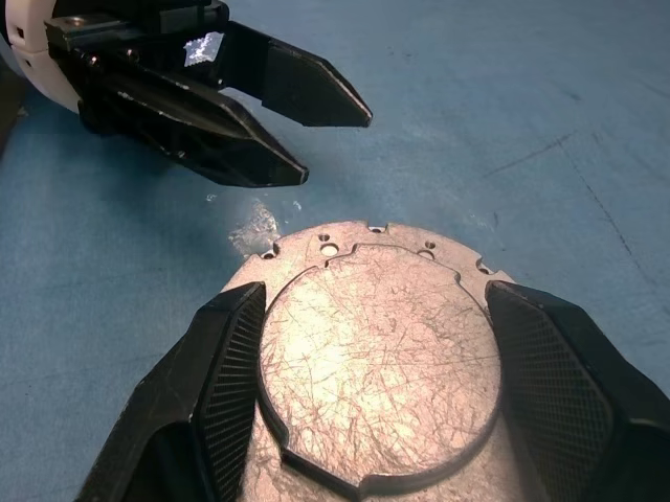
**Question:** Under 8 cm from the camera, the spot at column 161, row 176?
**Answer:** No.

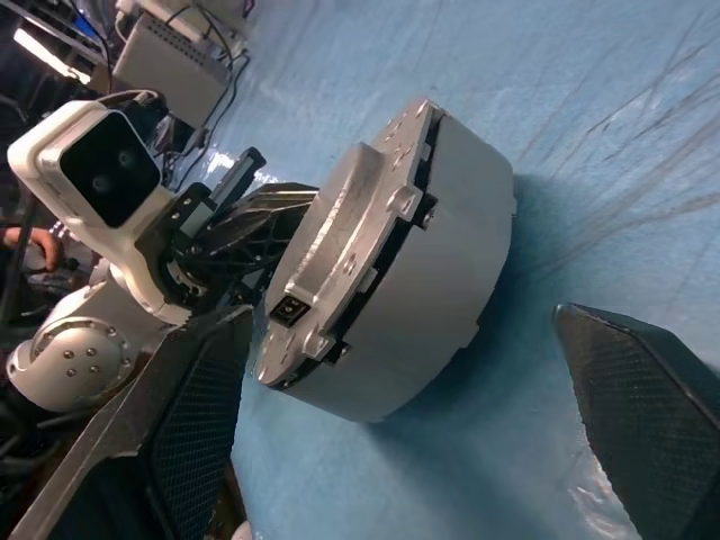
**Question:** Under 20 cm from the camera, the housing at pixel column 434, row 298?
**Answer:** Yes.

